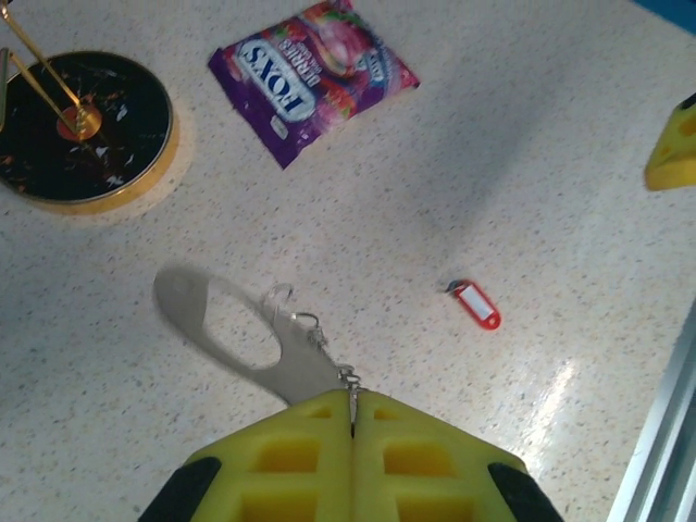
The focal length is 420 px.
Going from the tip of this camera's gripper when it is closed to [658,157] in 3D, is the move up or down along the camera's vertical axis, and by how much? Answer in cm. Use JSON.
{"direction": "up", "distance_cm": 8.5}

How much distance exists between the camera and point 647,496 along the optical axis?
335mm

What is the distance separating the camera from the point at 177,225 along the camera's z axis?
361 mm

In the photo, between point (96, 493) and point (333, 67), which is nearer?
point (96, 493)

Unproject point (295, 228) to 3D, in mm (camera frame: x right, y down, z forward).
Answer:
(-46, -27, 370)

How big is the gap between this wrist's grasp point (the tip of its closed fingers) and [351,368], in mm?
251

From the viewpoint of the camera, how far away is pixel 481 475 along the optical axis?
0.199 feet

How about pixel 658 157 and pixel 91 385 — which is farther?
pixel 91 385

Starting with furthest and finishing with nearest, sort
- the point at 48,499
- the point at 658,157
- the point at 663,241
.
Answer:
the point at 663,241 > the point at 48,499 > the point at 658,157

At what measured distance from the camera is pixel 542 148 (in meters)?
0.420

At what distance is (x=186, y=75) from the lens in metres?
0.408

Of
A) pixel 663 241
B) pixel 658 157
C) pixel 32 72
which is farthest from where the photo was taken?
pixel 663 241

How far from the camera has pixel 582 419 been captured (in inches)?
13.47

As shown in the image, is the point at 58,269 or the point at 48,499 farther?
the point at 58,269

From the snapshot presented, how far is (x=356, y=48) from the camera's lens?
0.395 m

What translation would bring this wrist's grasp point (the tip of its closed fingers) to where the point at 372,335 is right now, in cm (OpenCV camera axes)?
(1.9, 2.7, 25.5)

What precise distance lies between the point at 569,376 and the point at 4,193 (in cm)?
50.1

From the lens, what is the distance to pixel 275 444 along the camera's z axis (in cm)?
7.2

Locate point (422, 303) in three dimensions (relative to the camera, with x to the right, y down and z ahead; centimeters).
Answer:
(6.3, 3.7, 36.0)

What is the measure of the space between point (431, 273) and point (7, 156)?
36.6 cm

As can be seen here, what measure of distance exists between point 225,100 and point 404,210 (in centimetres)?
20.0

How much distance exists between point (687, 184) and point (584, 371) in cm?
19.8

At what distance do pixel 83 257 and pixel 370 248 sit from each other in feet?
0.783

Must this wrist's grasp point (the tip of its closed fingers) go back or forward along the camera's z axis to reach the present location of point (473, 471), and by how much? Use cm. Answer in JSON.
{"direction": "back", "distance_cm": 3.2}

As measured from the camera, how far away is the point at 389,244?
0.374 m

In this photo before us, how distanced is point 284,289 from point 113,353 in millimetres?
140

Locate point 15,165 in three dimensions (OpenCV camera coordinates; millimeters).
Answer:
(-271, -77, 342)
